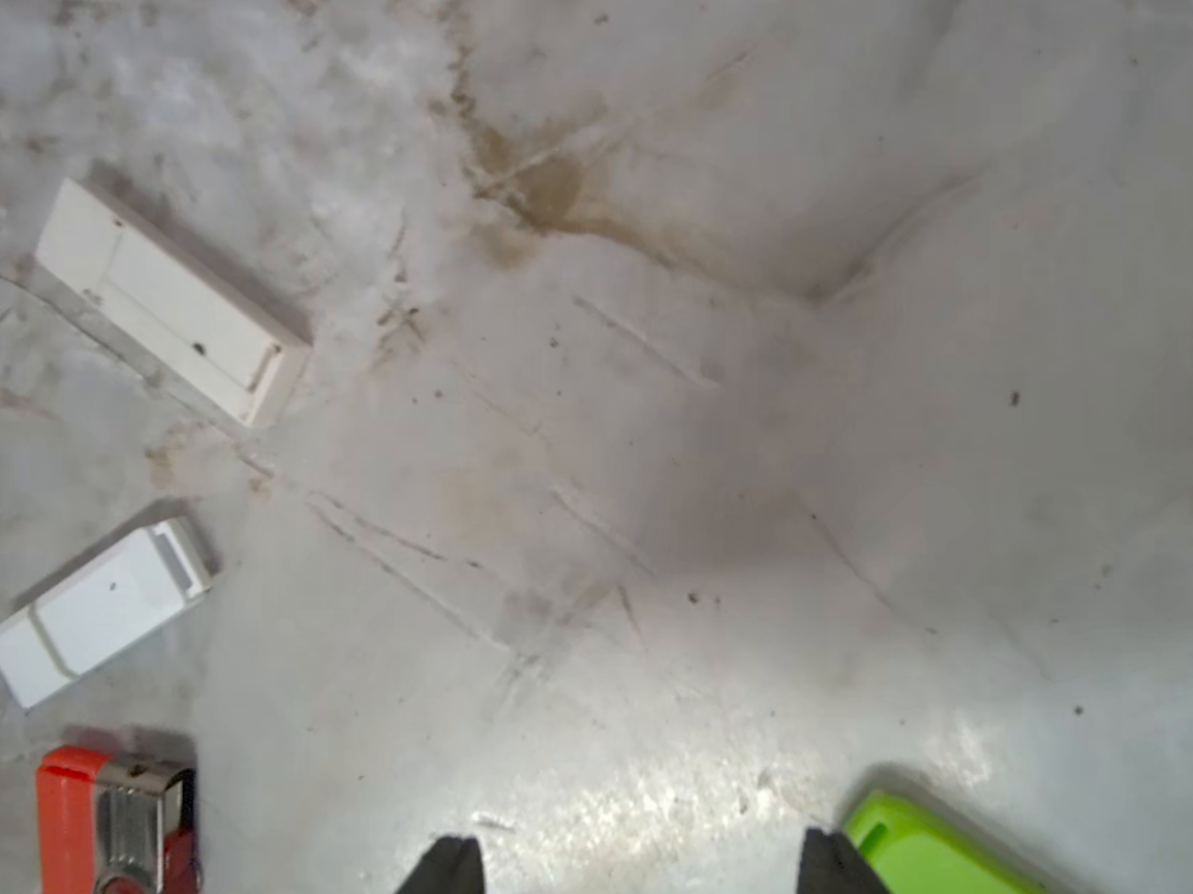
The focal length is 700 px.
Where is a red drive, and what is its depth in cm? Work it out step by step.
Position in the image: (117, 842)
Endpoints: (43, 882), (197, 875)
Apparent span = √((197 − 43)² + (882 − 875)²) = 154 px
Actual span ≈ 3.6 cm
Distance from the camera = focal length × actual span / apparent span = 700 × 3.6 / 154 = 16.4 cm
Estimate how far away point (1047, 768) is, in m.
0.124
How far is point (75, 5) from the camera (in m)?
0.138
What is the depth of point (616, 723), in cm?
13.8
